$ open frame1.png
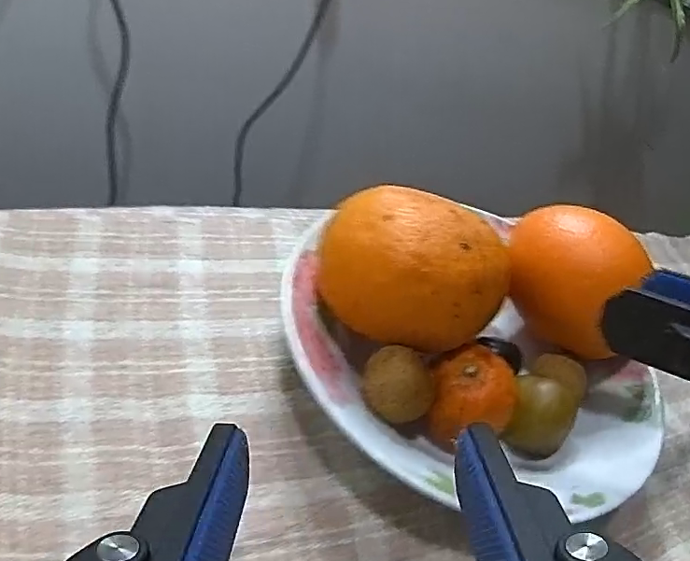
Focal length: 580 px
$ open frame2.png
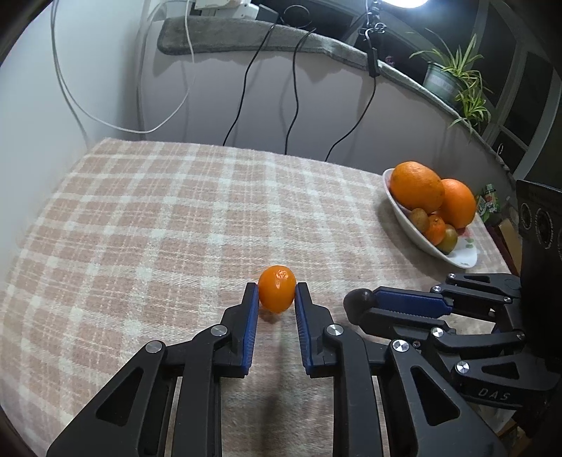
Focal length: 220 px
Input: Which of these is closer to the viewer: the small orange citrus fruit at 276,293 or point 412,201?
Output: When the small orange citrus fruit at 276,293 and point 412,201 are compared by distance to the camera, the closer is the small orange citrus fruit at 276,293.
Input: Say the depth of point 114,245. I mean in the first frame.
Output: The estimated depth of point 114,245 from the camera is 9.9 in.
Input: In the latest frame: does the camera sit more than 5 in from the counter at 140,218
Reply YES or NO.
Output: YES
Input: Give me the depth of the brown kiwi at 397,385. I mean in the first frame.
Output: The brown kiwi at 397,385 sits 7.4 in from the camera.
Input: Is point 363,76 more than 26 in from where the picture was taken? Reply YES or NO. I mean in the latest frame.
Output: NO
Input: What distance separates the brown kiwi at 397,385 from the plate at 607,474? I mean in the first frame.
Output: A string stretched from the brown kiwi at 397,385 to the plate at 607,474 would measure 3.7 in.
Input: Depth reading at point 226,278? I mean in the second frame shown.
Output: Seen from the camera, point 226,278 lies at a depth of 5.7 in.
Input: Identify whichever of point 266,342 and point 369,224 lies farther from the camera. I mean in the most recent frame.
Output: Of the pair point 266,342 and point 369,224, the one farther out is point 369,224.
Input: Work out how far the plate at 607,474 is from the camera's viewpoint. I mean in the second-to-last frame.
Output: The plate at 607,474 lies at roughly 7.8 in from the camera.
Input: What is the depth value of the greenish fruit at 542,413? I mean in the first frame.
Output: The depth of the greenish fruit at 542,413 is 8.3 in.
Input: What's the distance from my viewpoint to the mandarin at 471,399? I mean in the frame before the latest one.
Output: Seen from the camera, the mandarin at 471,399 lies at a depth of 7.8 in.
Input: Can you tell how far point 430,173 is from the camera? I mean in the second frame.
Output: The image puts point 430,173 at a depth of 7.6 in.
